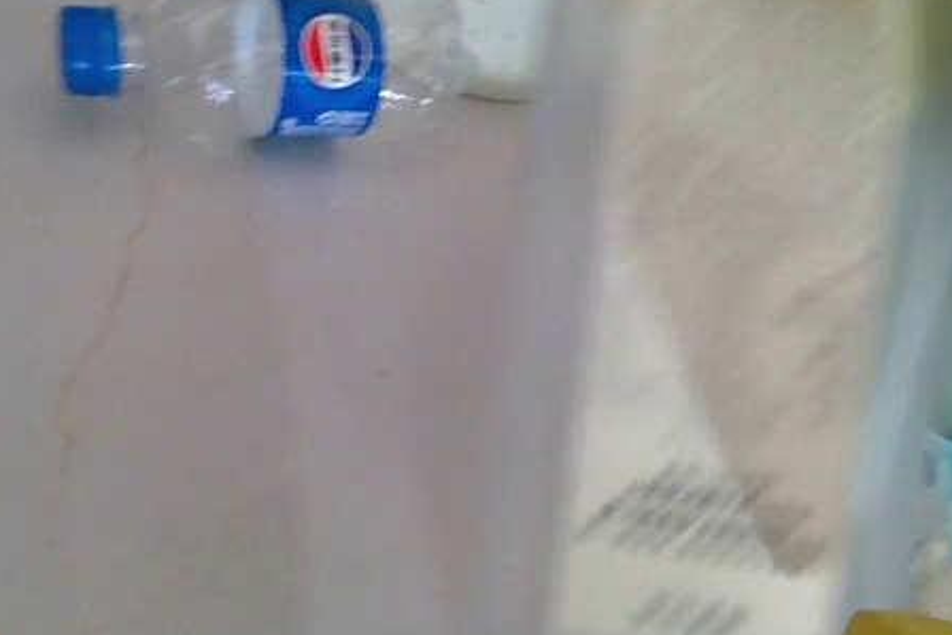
What is the longest measurement of the blue cap at (90, 30)?
Answer: 29 millimeters.
Compute the norm of the vector from the blue lettered label at (336, 39) to the blue-labelled bottle at (260, 60).
Answer: 30 millimeters.
Can you tell how far the blue-labelled bottle at (260, 60) is from the camera?
A: 451 millimeters
B: 296 millimeters
Answer: B
How wide does the hand have to open to take the blue cap at (90, 30)?
A: 20 millimeters
B: 36 millimeters
Answer: A
